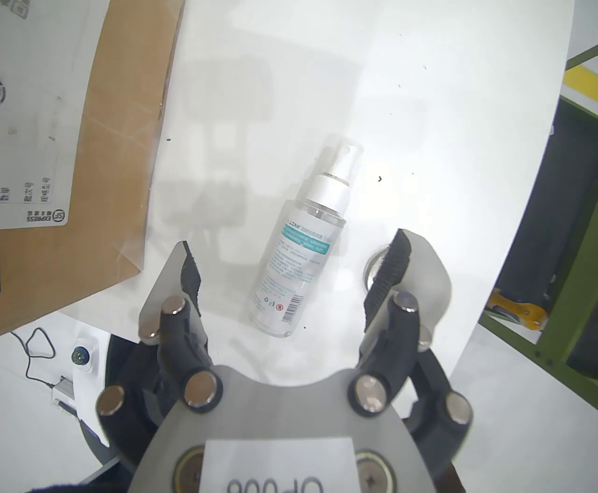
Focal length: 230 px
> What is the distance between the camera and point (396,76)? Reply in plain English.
From the lens, point (396,76) is about 0.160 m away.
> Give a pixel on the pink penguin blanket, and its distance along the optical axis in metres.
I don't see a pink penguin blanket.
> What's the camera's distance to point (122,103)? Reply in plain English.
Judging by eye, point (122,103) is 0.144 m from the camera.
